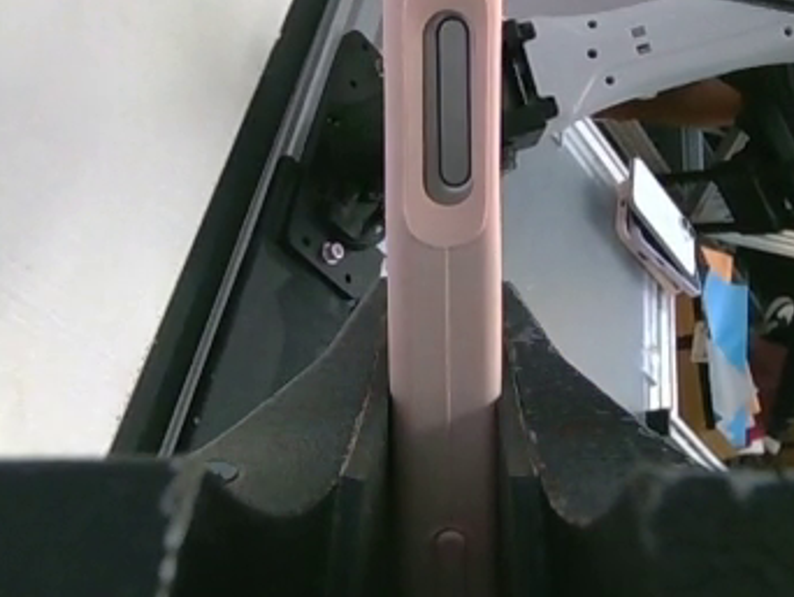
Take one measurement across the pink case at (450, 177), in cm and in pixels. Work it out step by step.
True size ≈ 1.2 cm
Opposite edges: (386, 179), (500, 177)
Size in pixels = √((500 − 386)² + (179 − 177)²) = 114 px
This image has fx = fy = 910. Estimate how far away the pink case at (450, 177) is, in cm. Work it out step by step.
Depth = focal length × true size ÷ size in pixels = 910 × 1.2 ÷ 114 = 9.6 cm
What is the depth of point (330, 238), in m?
0.564
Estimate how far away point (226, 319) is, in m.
0.486
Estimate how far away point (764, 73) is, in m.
2.092
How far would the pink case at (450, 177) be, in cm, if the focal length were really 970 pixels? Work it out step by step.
Depth = focal length × true size ÷ size in pixels = 970 × 1.2 ÷ 114 = 10.2 cm
